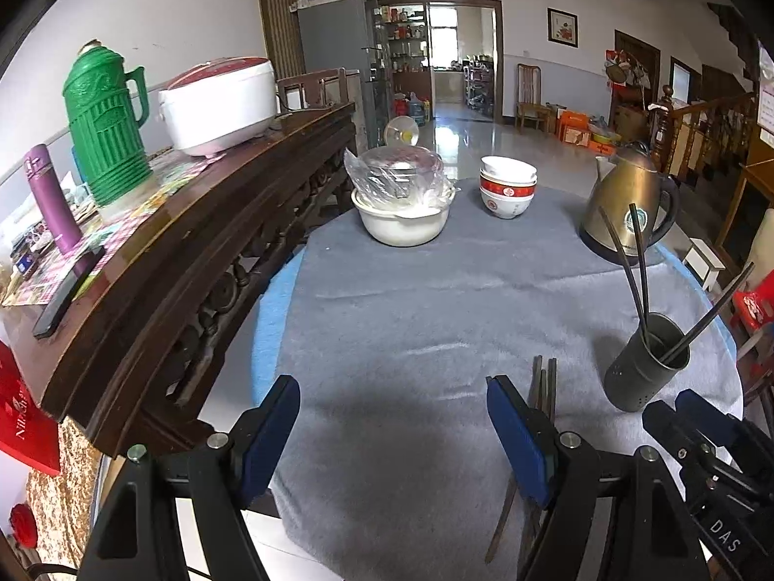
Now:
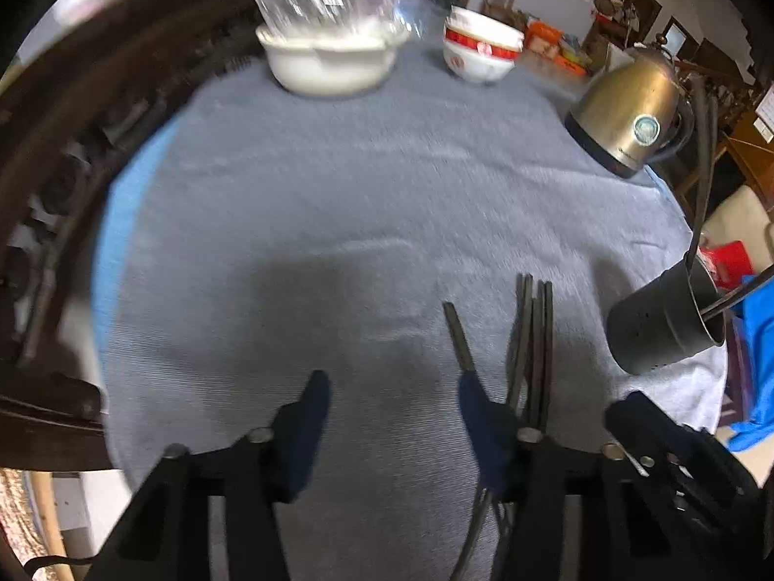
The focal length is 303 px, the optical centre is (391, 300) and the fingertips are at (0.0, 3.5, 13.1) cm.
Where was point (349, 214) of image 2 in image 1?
[428, 329]
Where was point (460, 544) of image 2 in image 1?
[497, 516]
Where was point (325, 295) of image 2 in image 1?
[416, 375]
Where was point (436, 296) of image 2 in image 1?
[482, 374]
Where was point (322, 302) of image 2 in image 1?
[415, 379]
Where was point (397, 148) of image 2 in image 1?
[456, 284]
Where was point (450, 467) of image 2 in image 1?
[492, 464]
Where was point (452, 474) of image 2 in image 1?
[493, 470]
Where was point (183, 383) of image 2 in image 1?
[329, 421]
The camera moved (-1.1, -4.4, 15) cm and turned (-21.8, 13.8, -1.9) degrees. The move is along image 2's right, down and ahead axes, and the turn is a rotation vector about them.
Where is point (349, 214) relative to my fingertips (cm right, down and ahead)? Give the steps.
Same point in image 1: (428, 329)
Lens distortion: small
With the camera's turn undone = (428, 329) rotated by (21.8, -13.8, 1.9) degrees = (355, 211)
Disparity in x = 355 - 349 = 6 px, too small to triangulate
Depth by eye: about 22.5 cm
Right of the camera: about -3.2 cm
Down from the camera: about -6.6 cm
Offset = (right, down, depth) - fingertips = (-3.2, -6.6, 22.5) - (0.0, 3.5, 13.1) = (-3.2, -10.1, 9.4) cm
If I closed now, would that point be between the fingertips? no
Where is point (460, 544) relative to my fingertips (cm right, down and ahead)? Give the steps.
Same point in image 1: (497, 516)
Lens distortion: large, but it has little effect on this depth
With the camera's turn undone = (497, 516) rotated by (21.8, -13.8, 1.9) degrees = (405, 370)
Disparity in y = 370 - 544 = -174 px
Pixels from centre = 370 - 300 = 70 px
Depth = (focal length * move down - pixels from centre * move ahead) / disparity = (303 * (-4.4) - 70 * 15) / (-174) = (-1333.2 - 1050) / (-174) = -2383.2 / (-174) = 13.7 cm
Right of the camera: about 4.3 cm
Down from the camera: about 15.0 cm
Offset = (right, down, depth) - fingertips = (4.3, 15.0, 13.7) - (0.0, 3.5, 13.1) = (4.3, 11.5, 0.6) cm
If I closed now, would that point be between the fingertips? no
